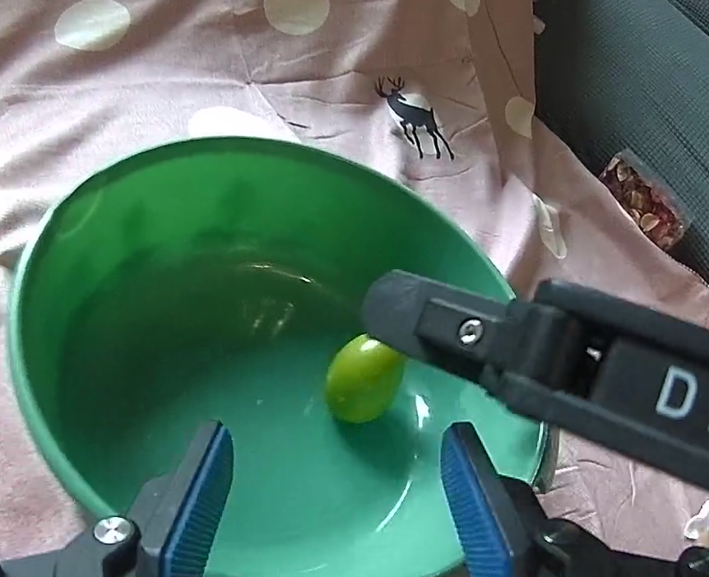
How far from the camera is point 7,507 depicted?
0.451ft

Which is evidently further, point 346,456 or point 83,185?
point 346,456

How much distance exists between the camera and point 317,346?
0.263m

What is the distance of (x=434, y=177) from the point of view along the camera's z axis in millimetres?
449

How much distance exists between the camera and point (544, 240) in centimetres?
45.7

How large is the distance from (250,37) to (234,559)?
434mm

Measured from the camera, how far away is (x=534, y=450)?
6.80 inches

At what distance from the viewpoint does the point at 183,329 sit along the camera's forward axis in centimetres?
23.6

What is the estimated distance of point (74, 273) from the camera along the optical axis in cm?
18.5

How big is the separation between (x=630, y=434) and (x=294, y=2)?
0.499m

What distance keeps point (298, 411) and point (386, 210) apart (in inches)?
4.34

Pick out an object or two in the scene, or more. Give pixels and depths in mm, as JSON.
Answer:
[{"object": "pink polka-dot cloth", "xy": [194, 41], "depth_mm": 408}, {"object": "green bowl", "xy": [112, 296], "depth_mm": 215}]

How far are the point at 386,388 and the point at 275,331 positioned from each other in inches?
2.95

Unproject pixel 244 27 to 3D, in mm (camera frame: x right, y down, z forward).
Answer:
(-103, -249, 429)

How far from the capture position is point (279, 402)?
0.772 ft

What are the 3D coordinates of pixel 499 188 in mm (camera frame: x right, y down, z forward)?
(149, -104, 499)

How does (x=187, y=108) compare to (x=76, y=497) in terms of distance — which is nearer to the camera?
(x=76, y=497)
